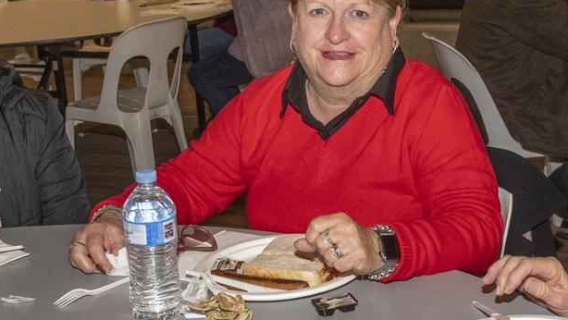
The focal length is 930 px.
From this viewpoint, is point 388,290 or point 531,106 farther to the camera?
point 531,106

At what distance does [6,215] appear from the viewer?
226 cm

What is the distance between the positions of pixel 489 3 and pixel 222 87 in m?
2.00

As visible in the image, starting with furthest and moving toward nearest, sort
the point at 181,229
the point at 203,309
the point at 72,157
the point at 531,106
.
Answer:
the point at 531,106 → the point at 72,157 → the point at 181,229 → the point at 203,309

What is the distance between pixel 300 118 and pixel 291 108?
34mm

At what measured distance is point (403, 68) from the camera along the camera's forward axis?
201 centimetres

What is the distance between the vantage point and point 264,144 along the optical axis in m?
2.06

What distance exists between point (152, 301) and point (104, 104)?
318 centimetres

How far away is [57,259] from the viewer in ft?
5.90

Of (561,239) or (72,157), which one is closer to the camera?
(72,157)

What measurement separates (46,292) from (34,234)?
1.10ft

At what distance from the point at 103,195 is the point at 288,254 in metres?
3.44

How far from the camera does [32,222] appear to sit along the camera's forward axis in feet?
7.53

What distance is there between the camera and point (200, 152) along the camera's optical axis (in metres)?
2.12

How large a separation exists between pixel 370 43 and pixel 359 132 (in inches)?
7.5

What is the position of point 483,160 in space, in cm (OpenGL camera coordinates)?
(41, 0, -189)

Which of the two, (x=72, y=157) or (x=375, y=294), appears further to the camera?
(x=72, y=157)

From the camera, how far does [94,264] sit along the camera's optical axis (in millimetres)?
1705

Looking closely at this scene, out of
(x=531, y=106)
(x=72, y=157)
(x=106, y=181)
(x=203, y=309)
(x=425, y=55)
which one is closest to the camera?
(x=203, y=309)

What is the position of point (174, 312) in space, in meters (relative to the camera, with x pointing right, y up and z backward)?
(-0.17, -0.24, -1.51)

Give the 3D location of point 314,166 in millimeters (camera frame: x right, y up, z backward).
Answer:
(65, -15, -1982)

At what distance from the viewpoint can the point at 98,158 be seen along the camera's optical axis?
5.70 meters

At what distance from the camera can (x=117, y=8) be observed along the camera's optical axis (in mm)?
5449
